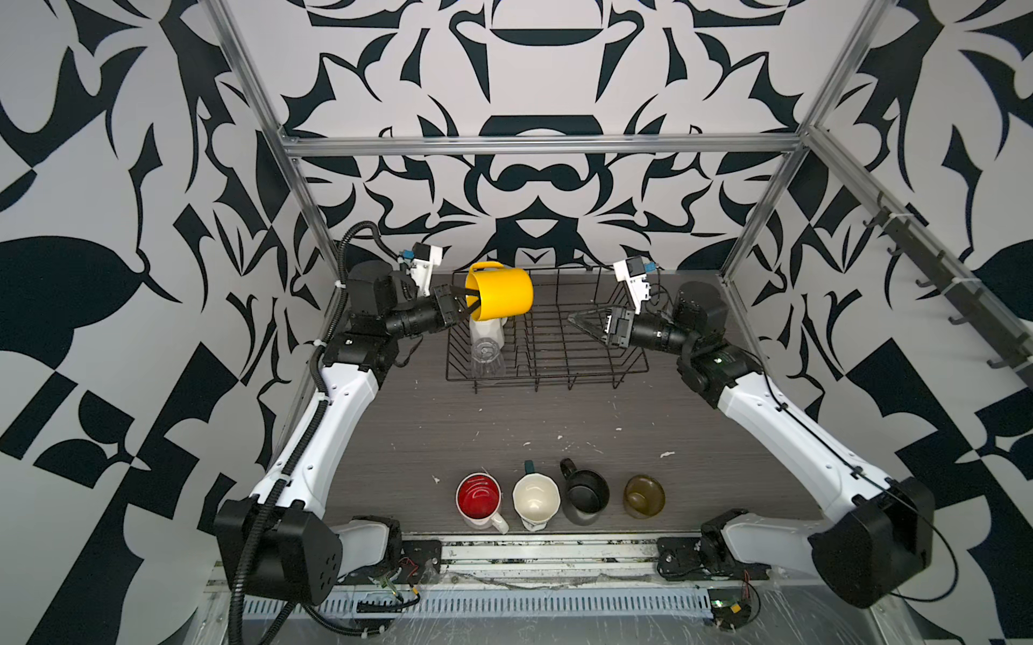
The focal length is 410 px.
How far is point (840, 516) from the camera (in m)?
0.427
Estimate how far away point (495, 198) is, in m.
1.086
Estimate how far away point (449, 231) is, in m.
1.170
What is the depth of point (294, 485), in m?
0.418
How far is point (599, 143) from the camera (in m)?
0.951
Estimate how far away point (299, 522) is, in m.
0.390
